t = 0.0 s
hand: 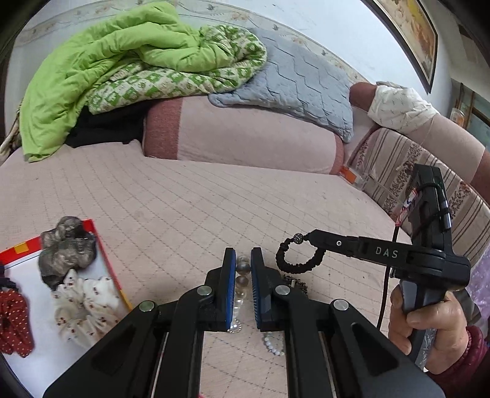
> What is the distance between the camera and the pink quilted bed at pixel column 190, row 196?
Somewhere near 0.367 metres.
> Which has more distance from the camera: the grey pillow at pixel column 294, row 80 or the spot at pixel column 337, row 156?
Looks like the spot at pixel column 337, row 156.
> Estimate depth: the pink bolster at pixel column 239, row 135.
0.544 metres.
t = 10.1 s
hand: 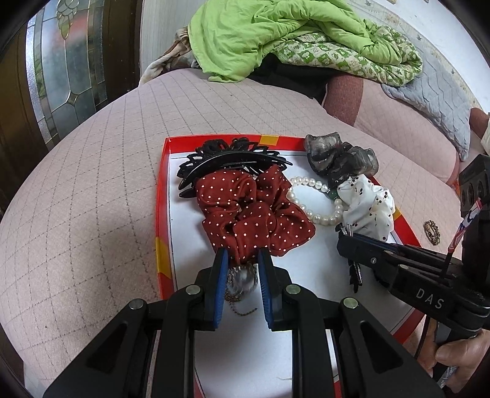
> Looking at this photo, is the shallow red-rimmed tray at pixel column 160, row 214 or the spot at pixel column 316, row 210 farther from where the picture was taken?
The spot at pixel column 316, row 210, by depth.
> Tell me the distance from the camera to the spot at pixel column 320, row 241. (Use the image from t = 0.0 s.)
Roughly 0.194 metres.
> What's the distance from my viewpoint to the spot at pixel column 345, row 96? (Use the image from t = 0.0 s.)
Maybe 0.686 metres.
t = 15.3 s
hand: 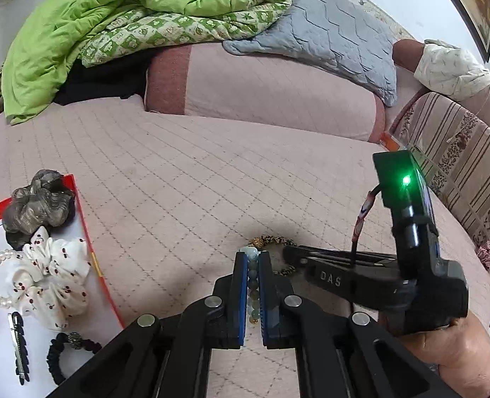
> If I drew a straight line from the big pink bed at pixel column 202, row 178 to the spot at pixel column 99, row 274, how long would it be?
They're about 0.197 metres apart.
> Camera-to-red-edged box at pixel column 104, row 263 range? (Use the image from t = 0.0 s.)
Estimated at 0.185 metres.
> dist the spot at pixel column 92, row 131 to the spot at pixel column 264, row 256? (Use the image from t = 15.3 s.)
About 0.395 metres apart.
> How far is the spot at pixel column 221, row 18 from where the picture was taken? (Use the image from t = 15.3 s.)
0.407 metres from the camera.
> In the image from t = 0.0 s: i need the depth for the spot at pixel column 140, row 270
0.209 metres from the camera.
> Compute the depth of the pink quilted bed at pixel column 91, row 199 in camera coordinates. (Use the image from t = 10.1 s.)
Looks like 0.151 metres.
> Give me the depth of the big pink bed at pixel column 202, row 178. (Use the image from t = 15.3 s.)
Maybe 0.301 metres.
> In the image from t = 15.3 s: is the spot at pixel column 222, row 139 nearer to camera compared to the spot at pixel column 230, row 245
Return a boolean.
False
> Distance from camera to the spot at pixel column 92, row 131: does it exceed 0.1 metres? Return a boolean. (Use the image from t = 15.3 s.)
True
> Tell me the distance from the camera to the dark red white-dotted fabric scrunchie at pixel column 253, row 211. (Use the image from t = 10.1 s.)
It's roughly 0.134 metres from the lens.
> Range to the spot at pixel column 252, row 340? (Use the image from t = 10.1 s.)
Looks like 0.104 metres.
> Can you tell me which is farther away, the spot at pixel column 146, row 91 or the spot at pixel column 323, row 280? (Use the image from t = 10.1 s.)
The spot at pixel column 146, row 91 is the farther one.
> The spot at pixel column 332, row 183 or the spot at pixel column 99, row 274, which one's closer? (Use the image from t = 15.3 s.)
That's the spot at pixel column 99, row 274.
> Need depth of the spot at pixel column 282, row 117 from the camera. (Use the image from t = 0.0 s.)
That's 0.598 metres.
